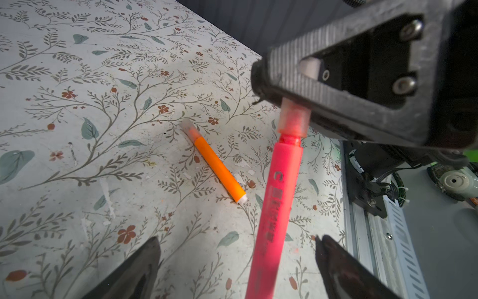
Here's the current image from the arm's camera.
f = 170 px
If I tell someone to run a cable straight from the camera to one object, which needs less cable, the pink pen at 294,113 or the orange pen at 233,187? Format: JSON
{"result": "the pink pen"}
If the robot grabbed the pale translucent cap at 188,127 when it meant to grab the pink pen at 294,113, did it err to the left or right? Format: JSON
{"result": "left"}
If a gradient fades the image to black at its bottom edge, which of the pale translucent cap at 188,127 or the orange pen at 233,187 would be dimmed more? Format: JSON
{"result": "the orange pen"}
Starting at the camera, which would the arm touch after the longer straight move, the pink pen at 294,113 or the pale translucent cap at 188,127? Format: JSON
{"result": "the pale translucent cap"}
If the picture were mirrored top-to-bottom, would the pale translucent cap at 188,127 then sit nearer the bottom edge than the orange pen at 233,187? Format: JSON
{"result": "yes"}
